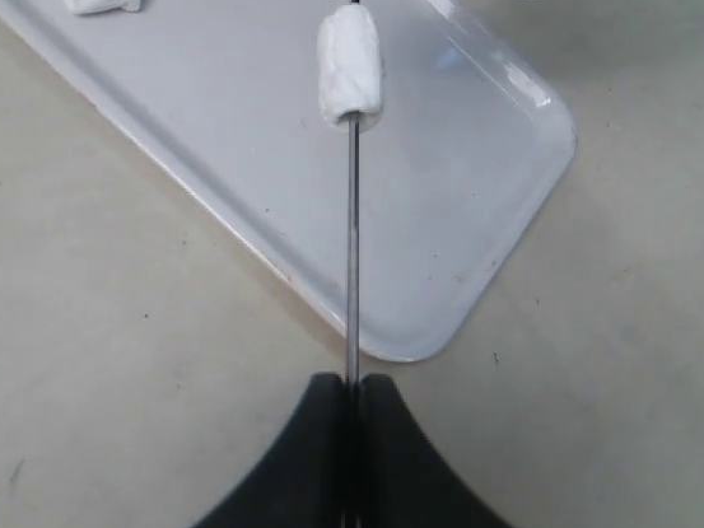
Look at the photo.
Relative to the camera, pixel x=377, y=8 sits at a depth of 31.4 cm.
Of pixel x=106, y=173 and pixel x=469, y=163, the shallower in depth is pixel x=106, y=173.
Looking through the camera, pixel x=521, y=152 is about 31.8 cm away.
